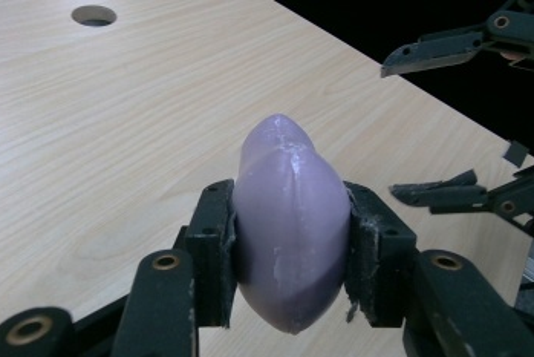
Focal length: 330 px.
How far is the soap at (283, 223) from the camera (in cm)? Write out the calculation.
Physical span ≈ 2.8 cm
Endpoints: (236, 223), (348, 223)
Span in the image = 348 - 236 = 112 px
Depth = focal length * physical span / span in the image = 330 * 2.8 / 112 = 8.2 cm
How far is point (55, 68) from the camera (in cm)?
33.3
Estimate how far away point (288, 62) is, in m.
0.43
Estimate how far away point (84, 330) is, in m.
0.06
